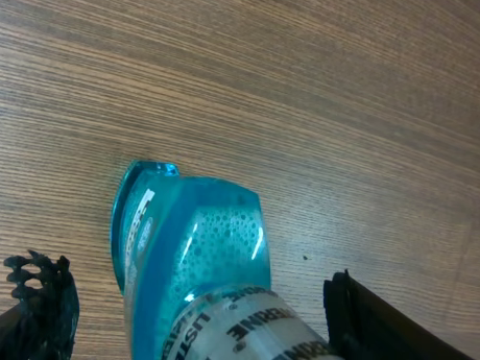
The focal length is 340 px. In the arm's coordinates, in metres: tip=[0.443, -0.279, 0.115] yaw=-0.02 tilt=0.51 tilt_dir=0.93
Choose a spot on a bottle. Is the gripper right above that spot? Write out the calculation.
Bottle: pixel (188, 244)
Spot straight below the gripper: (202, 292)
Gap right in the picture ≈ -0.004 m
Gap up in the picture ≈ 0.014 m
Picture right, in the arm's axes = (cos(yaw), sin(yaw)) = (cos(-0.02), sin(-0.02)) = (1.000, -0.020)
Picture up, in the arm's axes = (-sin(yaw), cos(yaw)) = (0.020, 1.000)
Move = gap right · picture right + gap up · picture up = -0.004 · (1.000, -0.020) + 0.014 · (0.020, 1.000) = (-0.004, 0.014) m
Target = tip + move = (0.443, -0.279) + (-0.004, 0.014) = (0.439, -0.265) m
Distance to move = √((-0.004)² + 0.014²) = 0.015 m
Lined up (within 0.02 m)? 0.015 < 0.02, so yes
